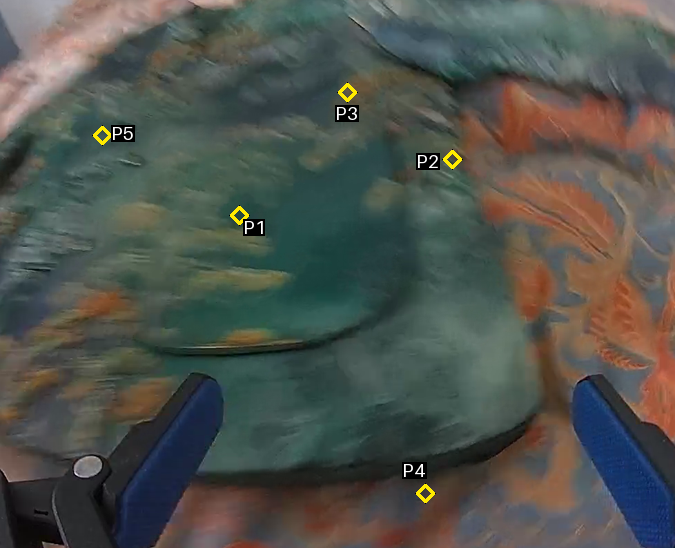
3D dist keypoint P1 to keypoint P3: 136 mm
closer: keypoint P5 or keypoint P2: keypoint P2
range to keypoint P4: 144 mm
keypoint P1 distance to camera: 217 mm
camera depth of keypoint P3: 289 mm
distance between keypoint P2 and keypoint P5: 335 mm
